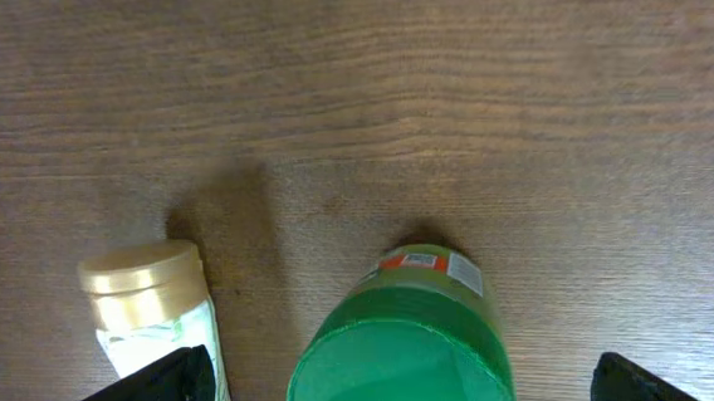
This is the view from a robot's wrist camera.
Camera view: the small white-and-red label at (x=426, y=262) left or right of the gripper?
A. left B. right
B
What is the two-direction offset between the gripper axis and the small round green plastic jar at (x=402, y=376), in m?
right: 0.003 m, then down: 0.013 m
How far is the small round green plastic jar at (x=402, y=376) in front of your fingers, counting only the direction they point, in m?
0.012 m
How far forward along the gripper's axis does the small white-and-red label at (x=426, y=262) sit relative to the gripper's fingertips?
A. 0.064 m B. 0.217 m C. 0.118 m D. 0.400 m
A
